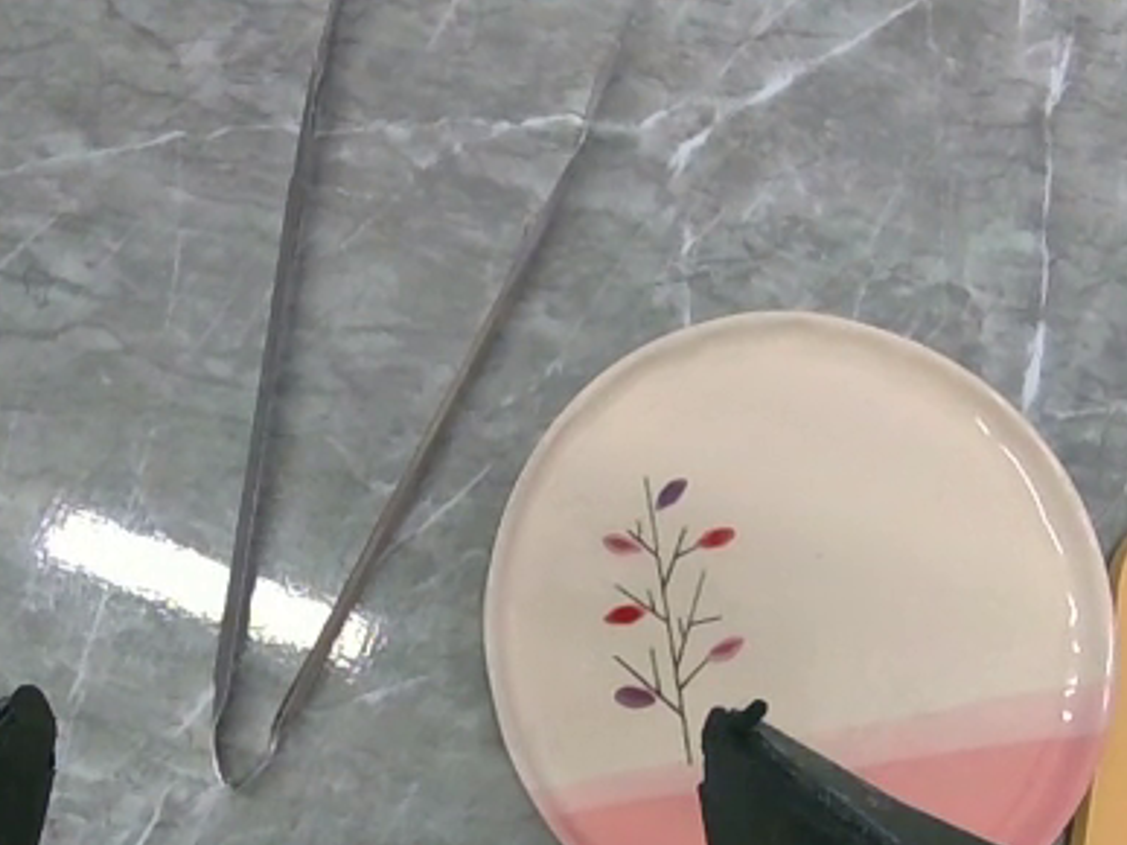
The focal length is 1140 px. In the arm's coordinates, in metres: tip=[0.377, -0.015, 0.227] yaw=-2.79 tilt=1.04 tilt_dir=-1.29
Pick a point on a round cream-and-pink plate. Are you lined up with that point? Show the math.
Round cream-and-pink plate: at (787, 511)
Going straight down, the gripper lands at: (320, 749)
Offset right in the image ≈ 0.152 m
Offset up in the image ≈ 0.080 m
Image right, in the arm's axes = (cos(yaw), sin(yaw)) = (cos(-2.79), sin(-2.79)) = (-0.939, -0.344)
Image up, in the arm's axes = (-sin(yaw), cos(yaw)) = (0.344, -0.939)
Move = offset right · image right + offset up · image up = 0.152 · (-0.939, -0.344) + 0.080 · (0.344, -0.939) = (-0.115, -0.127) m
New position = tip + move = (0.377, -0.015) + (-0.115, -0.127) = (0.262, -0.142) m
Distance to move = √((-0.115)² + (-0.127)²) = 0.171 m
Lined up (within 0.02 m)? 0.171 ≥ 0.02, so no
